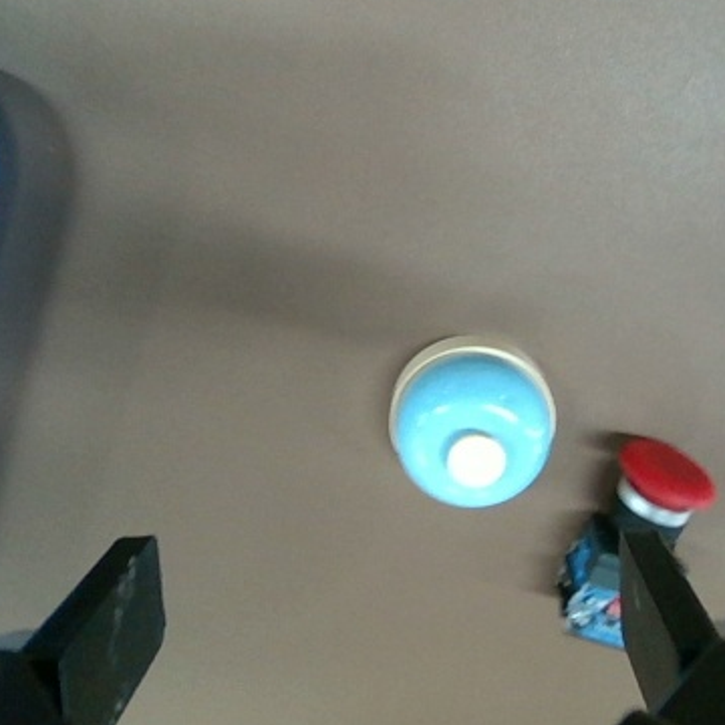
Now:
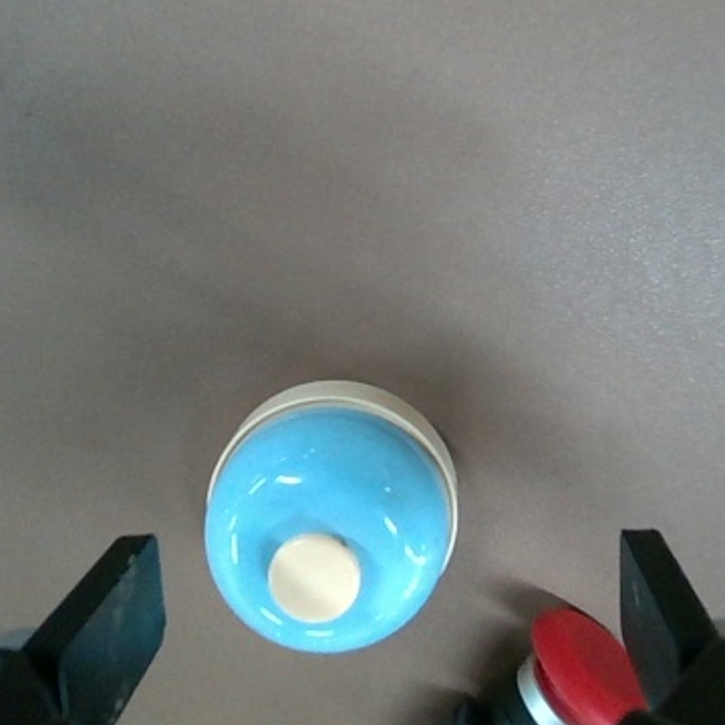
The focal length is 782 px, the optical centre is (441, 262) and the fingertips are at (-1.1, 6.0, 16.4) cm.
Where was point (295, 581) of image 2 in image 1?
[464, 465]
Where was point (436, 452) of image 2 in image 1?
[525, 365]
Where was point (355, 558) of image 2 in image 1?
[497, 442]
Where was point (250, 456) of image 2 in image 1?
[413, 401]
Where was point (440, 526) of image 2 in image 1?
[542, 410]
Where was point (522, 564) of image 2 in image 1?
[603, 419]
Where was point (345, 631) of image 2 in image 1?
[503, 487]
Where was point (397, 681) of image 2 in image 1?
[543, 513]
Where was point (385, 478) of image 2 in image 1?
[499, 391]
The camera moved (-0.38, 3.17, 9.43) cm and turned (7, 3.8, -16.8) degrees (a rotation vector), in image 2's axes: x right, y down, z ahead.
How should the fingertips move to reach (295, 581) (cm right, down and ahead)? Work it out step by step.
In image 1: (464, 465)
Lens distortion: small
With the camera's turn undone = (464, 465) rotated by (-7, -3.8, 16.8) degrees = (336, 560)
Parallax in x = 336 - 295 = 41 px
Pixels from centre = 336 - 441 = -105 px
Depth = (focal length * move right - pixels from centre * move ahead) / parallax = (782 * (-0.38) - (-105) * 9.43) / 41 = (-297.16 - (-990.15)) / 41 = 692.99 / 41 = 16.9 cm
Right of the camera = (x - centre x) * depth / focal length = (295 - 441) * 16.9 / 782 = -3.2 cm
Down from the camera = (y - centre y) * depth / focal length = (581 - 262) * 16.9 / 782 = 6.9 cm
Offset = (right, down, depth) - fingertips = (-3.2, 6.9, 16.9) - (-1.1, 6.0, 16.4) = (-2.1, 0.9, 0.5) cm
Between the fingers? maybe
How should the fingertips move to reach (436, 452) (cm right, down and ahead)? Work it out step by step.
In image 1: (525, 365)
Lens distortion: small
With the camera's turn undone = (525, 365) rotated by (-7, -3.8, 16.8) degrees = (427, 475)
Parallax in y = 475 - 452 = 23 px
Pixels from centre = 475 - 262 = 213 px
Depth = (focal length * move down - pixels from centre * move ahead) / parallax = (782 * 3.17 - 213 * 9.43) / 23 = (2478.94 - 2008.59) / 23 = 470.35 / 23 = 20.4 cm
Right of the camera = (x - centre x) * depth / focal length = (436 - 441) * 20.4 / 782 = -0.1 cm
Down from the camera = (y - centre y) * depth / focal length = (452 - 262) * 20.4 / 782 = 5.0 cm
Offset = (right, down, depth) - fingertips = (-0.1, 5.0, 20.4) - (-1.1, 6.0, 16.4) = (1.0, -1.0, 4.0) cm
Between the fingers? no
